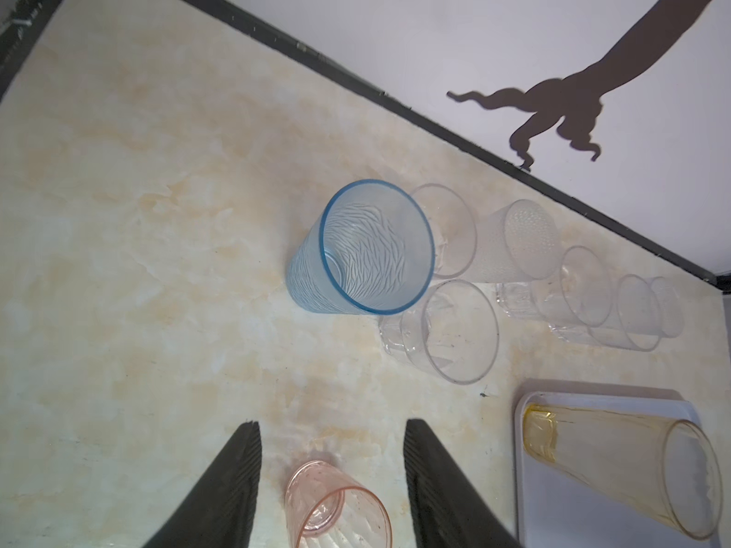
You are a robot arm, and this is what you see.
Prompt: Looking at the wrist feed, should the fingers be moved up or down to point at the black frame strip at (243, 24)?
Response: Up

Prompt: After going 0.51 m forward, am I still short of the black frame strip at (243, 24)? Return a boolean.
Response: False

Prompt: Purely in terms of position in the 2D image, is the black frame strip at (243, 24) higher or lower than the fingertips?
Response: Higher

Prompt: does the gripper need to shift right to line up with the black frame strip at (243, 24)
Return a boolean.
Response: False

